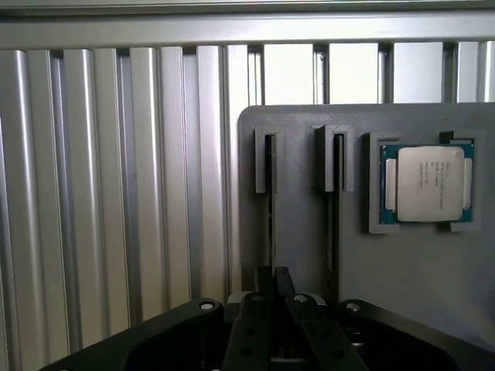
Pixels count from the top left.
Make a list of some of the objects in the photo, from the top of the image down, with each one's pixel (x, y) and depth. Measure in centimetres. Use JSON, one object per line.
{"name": "silver CPU processor", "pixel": [424, 184], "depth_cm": 16.6}
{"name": "gray plastic tray", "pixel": [431, 275], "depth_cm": 18.4}

